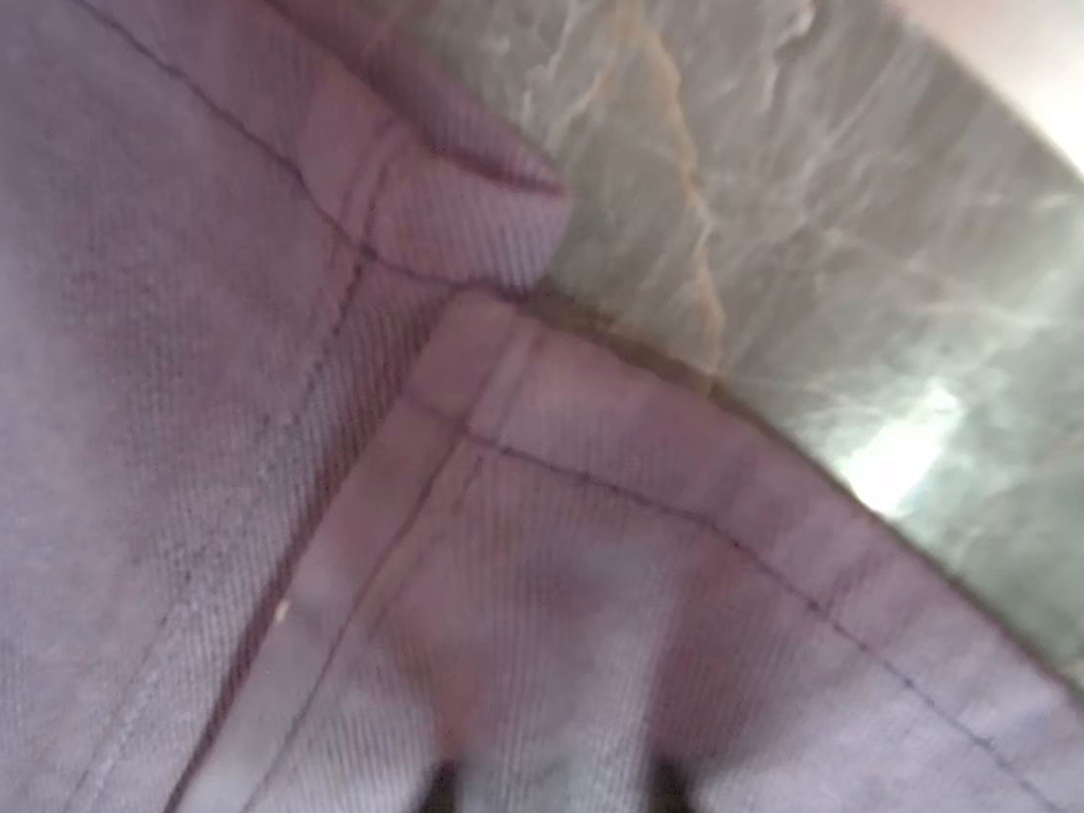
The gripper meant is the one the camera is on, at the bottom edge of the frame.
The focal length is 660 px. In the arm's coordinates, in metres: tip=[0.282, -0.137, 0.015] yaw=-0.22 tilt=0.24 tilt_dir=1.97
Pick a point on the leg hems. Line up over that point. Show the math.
Leg hems: at (631, 471)
Going straight down, the gripper lands at: (548, 804)
Offset right in the picture: about 0.010 m
Offset up in the picture: about 0.048 m
Picture right, in the arm's axes = (cos(yaw), sin(yaw)) = (cos(-0.22), sin(-0.22)) = (0.976, -0.218)
Picture up, in the arm's axes = (-sin(yaw), cos(yaw)) = (0.218, 0.976)
Move = offset right * picture right + offset up * picture up = 0.010 * (0.976, -0.218) + 0.048 * (0.218, 0.976) = (0.020, 0.045) m
Target = tip + move = (0.282, -0.137) + (0.020, 0.045) = (0.302, -0.092) m
Distance to move = sqrt(0.020^2 + 0.045^2) = 0.049 m
Lined up to begin with (within 0.02 m)? 0.049 >= 0.02, so no
